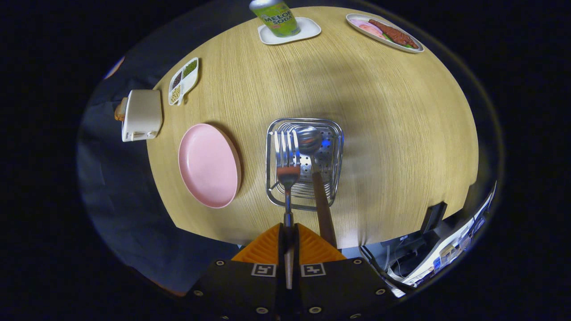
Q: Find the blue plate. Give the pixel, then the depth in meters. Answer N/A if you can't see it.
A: N/A
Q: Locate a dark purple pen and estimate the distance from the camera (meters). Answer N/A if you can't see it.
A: N/A
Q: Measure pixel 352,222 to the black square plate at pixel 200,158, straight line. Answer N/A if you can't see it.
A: N/A
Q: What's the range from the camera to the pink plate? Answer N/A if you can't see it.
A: 0.304 m.
